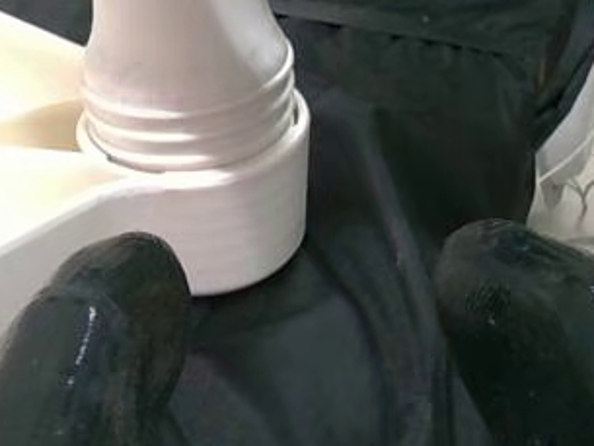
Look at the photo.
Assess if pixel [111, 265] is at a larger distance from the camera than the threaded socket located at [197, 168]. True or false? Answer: False.
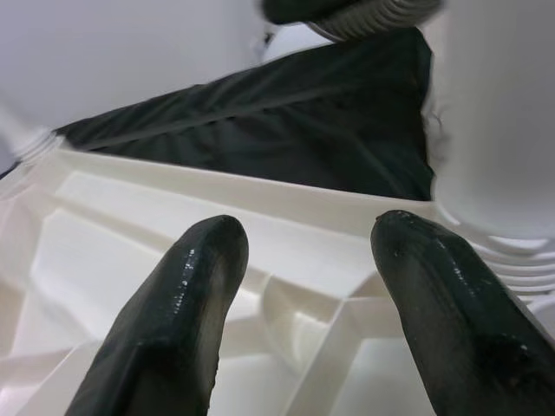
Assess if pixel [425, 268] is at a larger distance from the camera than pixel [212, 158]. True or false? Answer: False.
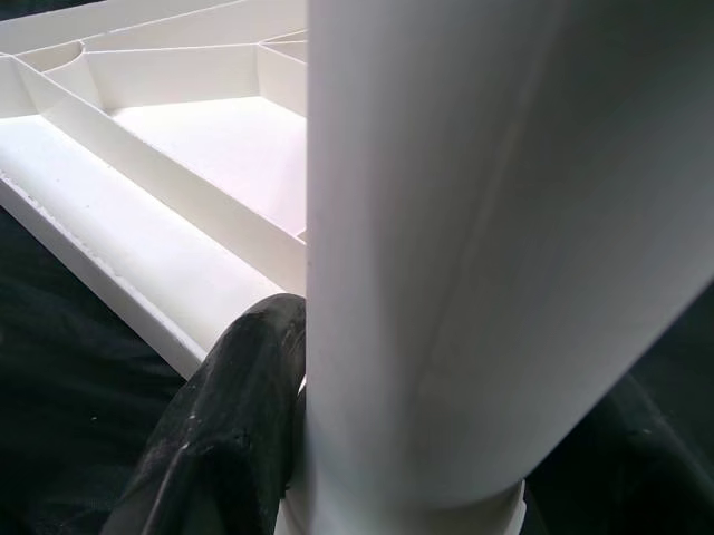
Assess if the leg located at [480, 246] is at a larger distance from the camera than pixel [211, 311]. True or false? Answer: False.
